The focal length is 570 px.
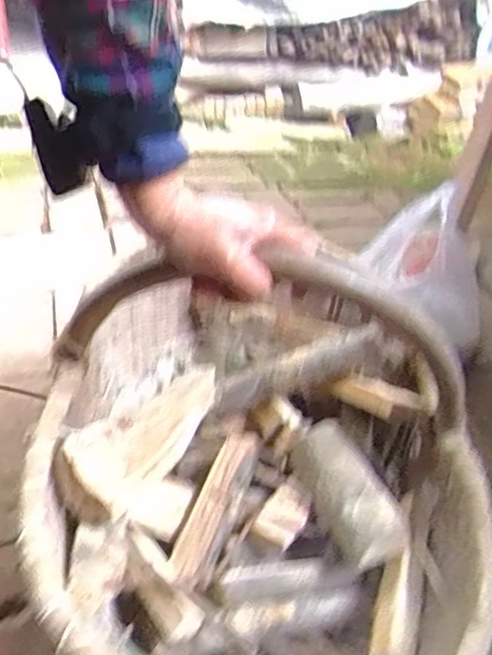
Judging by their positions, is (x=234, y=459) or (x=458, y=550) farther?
(x=234, y=459)

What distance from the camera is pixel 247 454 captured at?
569 mm

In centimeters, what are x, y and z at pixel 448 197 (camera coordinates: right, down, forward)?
(30.9, -19.9, 87.3)

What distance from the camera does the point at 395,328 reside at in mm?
630

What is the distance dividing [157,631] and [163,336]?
0.368 metres

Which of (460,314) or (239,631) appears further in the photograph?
(460,314)

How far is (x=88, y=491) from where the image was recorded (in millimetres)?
488

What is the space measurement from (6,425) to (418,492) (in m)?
0.514

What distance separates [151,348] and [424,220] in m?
0.466

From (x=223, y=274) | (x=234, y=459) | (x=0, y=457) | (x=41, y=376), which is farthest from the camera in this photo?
(x=41, y=376)

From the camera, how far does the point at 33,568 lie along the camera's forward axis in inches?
13.97

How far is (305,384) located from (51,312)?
526 mm

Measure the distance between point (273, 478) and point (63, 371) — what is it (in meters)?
0.220

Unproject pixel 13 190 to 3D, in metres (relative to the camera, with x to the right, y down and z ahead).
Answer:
(-0.571, -0.337, 1.403)

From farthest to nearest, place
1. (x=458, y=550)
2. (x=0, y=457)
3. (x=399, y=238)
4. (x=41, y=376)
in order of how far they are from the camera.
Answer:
(x=399, y=238), (x=41, y=376), (x=0, y=457), (x=458, y=550)

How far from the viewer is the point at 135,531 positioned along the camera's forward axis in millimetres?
534

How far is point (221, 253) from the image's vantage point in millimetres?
398

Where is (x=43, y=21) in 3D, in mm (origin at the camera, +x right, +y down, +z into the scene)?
(-128, -193, 363)

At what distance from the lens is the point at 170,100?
382 millimetres

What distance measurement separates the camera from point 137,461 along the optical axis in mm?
513

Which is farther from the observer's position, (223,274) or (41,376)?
(41,376)

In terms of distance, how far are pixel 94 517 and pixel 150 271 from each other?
9.04 inches

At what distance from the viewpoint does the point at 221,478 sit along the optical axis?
0.545 metres
